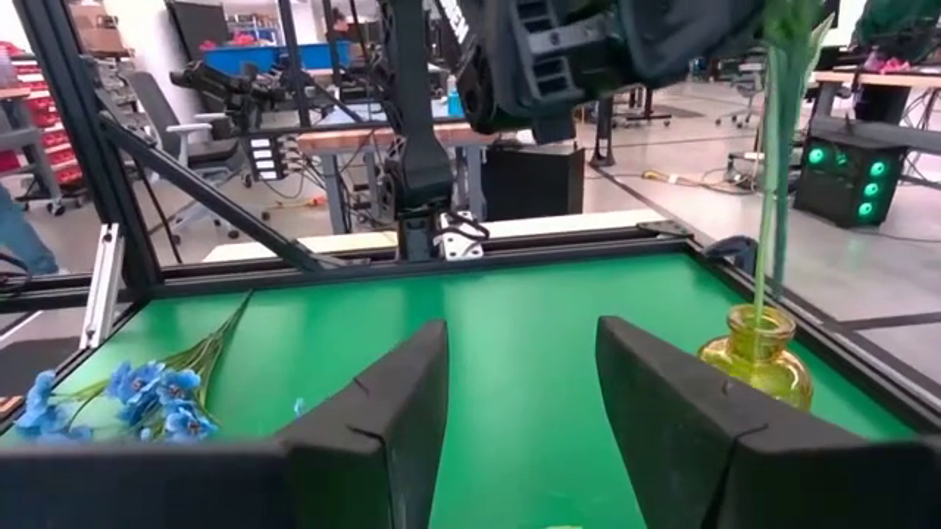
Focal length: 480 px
Taken left-right from the claw, the vase is located 0.15 m right.
Looking through the wrist camera, the vertical separation between the gripper's forward line and the vase is 0.09 m down.
